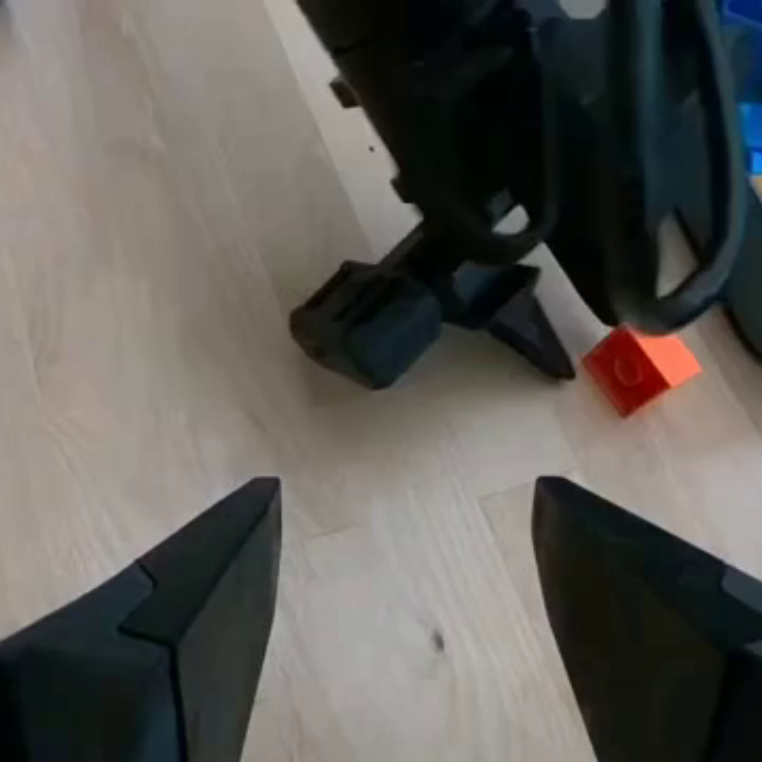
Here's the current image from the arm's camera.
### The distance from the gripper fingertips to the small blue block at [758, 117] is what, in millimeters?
347

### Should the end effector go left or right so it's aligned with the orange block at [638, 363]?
right

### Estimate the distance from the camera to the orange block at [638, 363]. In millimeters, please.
276

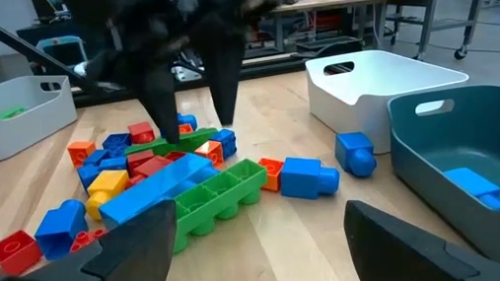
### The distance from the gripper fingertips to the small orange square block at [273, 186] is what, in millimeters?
250

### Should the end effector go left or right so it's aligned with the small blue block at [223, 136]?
left

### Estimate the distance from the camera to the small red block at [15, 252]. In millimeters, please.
287

